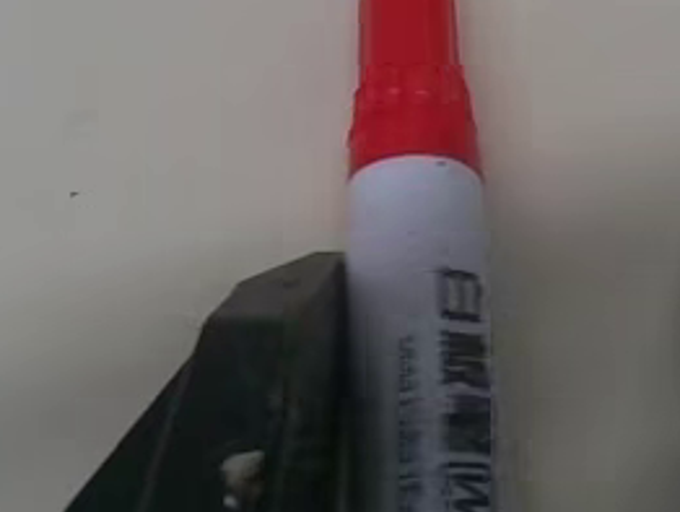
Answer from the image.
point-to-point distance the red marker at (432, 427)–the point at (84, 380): 4 cm
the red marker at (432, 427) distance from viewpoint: 9 cm
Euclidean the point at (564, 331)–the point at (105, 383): 5 cm
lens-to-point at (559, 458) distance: 10 cm
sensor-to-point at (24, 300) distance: 11 cm
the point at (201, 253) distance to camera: 11 cm
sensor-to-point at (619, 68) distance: 12 cm
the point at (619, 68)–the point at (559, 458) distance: 5 cm
